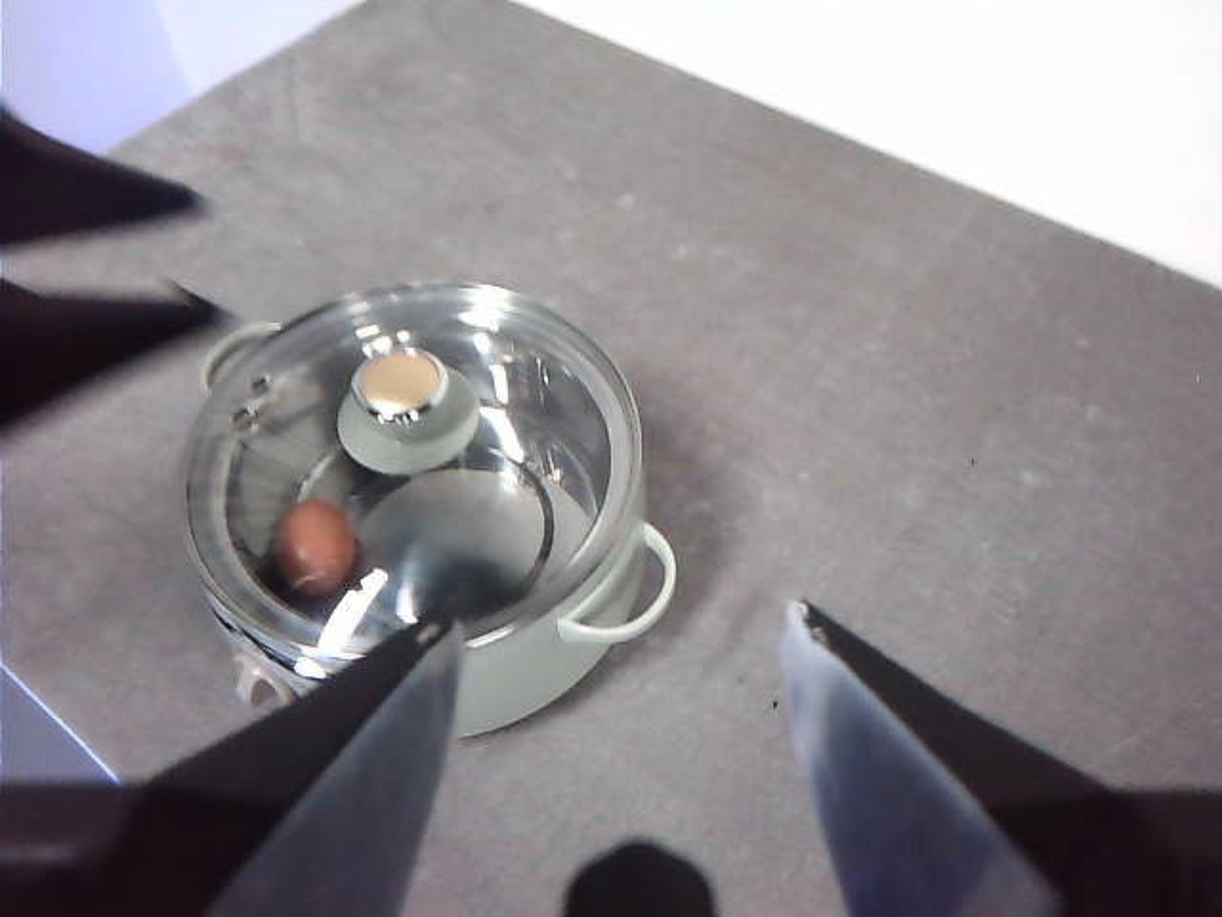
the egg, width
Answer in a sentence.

I'd say 1.9 in.

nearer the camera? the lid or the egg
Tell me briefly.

Should be the lid.

